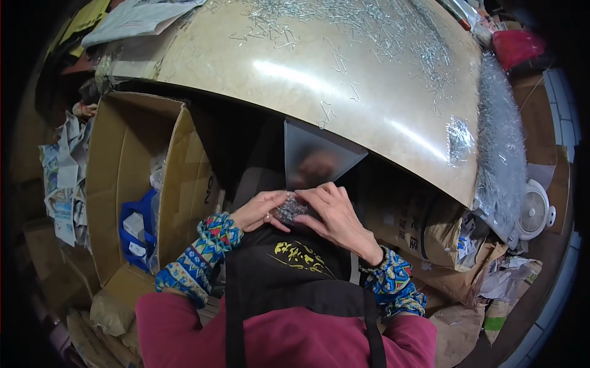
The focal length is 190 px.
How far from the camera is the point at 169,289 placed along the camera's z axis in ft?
0.83

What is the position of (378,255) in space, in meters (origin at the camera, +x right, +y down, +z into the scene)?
(0.148, 0.121, 0.304)

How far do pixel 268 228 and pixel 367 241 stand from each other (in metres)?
0.24

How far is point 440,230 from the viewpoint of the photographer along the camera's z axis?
48.9cm

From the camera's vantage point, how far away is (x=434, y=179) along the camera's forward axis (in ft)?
1.03

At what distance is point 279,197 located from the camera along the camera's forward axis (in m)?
0.37

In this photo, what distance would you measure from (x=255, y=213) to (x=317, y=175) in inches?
5.81

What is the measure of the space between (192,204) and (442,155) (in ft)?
2.06

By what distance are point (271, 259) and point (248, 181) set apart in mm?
221

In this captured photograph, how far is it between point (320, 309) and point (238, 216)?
232 millimetres

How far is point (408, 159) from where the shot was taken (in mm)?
301

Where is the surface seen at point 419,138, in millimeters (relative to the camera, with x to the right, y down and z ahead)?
(238, -96, 297)

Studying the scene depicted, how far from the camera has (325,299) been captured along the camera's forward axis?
0.25 meters

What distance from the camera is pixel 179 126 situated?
29.3 cm

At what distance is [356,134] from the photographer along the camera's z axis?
0.935 feet

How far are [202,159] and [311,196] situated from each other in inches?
12.70

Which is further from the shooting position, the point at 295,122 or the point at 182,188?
the point at 182,188

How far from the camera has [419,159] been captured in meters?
0.30

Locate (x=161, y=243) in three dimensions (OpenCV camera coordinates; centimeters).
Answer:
(-29.0, 11.7, 31.9)
